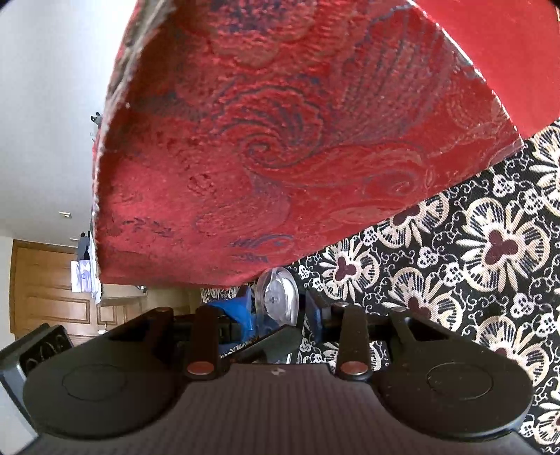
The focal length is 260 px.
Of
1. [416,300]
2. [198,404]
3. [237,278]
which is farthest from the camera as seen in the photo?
[237,278]

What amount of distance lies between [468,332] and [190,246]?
13.8 cm

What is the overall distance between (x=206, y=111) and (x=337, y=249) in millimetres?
127

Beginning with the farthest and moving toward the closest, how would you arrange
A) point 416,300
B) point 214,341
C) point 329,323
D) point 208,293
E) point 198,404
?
point 208,293 → point 416,300 → point 329,323 → point 214,341 → point 198,404

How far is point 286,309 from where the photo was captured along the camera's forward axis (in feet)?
0.580

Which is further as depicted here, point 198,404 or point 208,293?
point 208,293

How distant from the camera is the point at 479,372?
4.3cm

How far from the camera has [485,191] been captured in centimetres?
9.0

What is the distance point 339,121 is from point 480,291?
0.095m

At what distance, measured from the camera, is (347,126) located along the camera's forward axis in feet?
0.203

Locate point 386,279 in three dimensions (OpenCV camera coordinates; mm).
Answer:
(57, 27, 130)

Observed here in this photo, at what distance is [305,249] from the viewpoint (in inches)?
6.38

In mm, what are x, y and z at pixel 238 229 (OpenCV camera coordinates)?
(-18, 0, 114)

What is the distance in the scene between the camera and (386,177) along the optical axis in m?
0.089

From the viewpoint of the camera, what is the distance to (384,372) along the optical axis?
0.051 metres

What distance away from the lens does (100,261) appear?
11.7 centimetres

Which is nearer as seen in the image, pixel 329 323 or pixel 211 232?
pixel 329 323

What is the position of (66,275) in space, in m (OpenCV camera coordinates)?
(-1.884, 0.415, 1.713)

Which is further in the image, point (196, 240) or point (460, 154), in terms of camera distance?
point (196, 240)

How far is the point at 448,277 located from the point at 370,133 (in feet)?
0.264

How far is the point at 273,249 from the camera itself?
0.490 ft
